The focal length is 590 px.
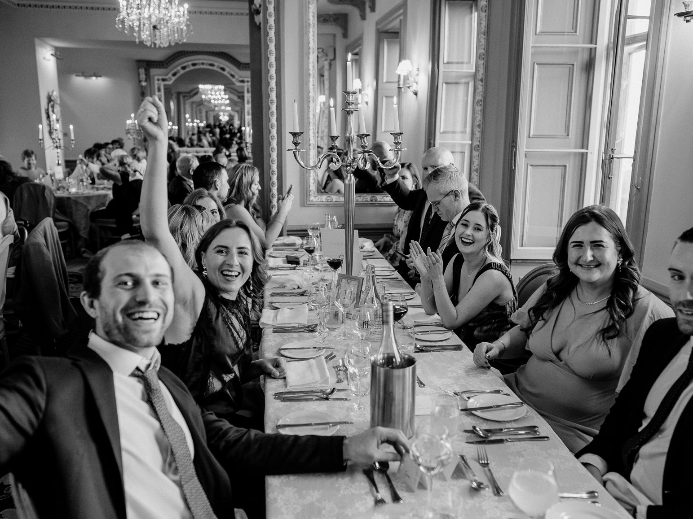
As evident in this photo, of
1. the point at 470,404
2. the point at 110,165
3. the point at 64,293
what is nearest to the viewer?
the point at 470,404

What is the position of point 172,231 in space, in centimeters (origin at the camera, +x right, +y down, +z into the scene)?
(-84, -14, 288)

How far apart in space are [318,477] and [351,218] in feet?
5.27

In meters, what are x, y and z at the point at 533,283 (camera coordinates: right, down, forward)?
(0.87, 0.11, 2.69)

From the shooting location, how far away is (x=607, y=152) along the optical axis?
364 cm

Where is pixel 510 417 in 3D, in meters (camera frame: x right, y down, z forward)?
(0.44, 0.43, 1.56)

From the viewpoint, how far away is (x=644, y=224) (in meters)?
3.20

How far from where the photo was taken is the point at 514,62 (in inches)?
164

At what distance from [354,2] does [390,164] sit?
1.79 meters

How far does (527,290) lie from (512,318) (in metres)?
0.47

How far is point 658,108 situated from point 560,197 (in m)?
1.22

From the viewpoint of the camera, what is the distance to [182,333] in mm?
1894

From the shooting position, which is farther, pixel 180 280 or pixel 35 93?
pixel 35 93

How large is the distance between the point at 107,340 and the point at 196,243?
1.39 m

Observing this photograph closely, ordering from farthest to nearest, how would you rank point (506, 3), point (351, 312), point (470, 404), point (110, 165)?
point (110, 165), point (506, 3), point (351, 312), point (470, 404)

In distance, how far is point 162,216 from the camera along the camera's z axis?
1.77 metres

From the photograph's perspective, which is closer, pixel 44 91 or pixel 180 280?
pixel 180 280

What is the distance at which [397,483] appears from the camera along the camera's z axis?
1.25 m

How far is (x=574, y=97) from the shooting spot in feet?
13.5

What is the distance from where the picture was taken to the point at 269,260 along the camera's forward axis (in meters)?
3.80

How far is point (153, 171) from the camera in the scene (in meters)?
1.73

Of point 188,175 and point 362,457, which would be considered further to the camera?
point 188,175

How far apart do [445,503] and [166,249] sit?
1098 millimetres
